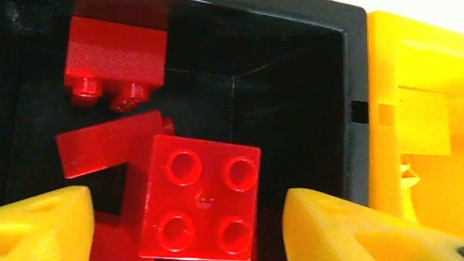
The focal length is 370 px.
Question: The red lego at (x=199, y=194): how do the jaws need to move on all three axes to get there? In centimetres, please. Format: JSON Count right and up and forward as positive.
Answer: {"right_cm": 0.3, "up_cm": 0.2, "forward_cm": 0.3}

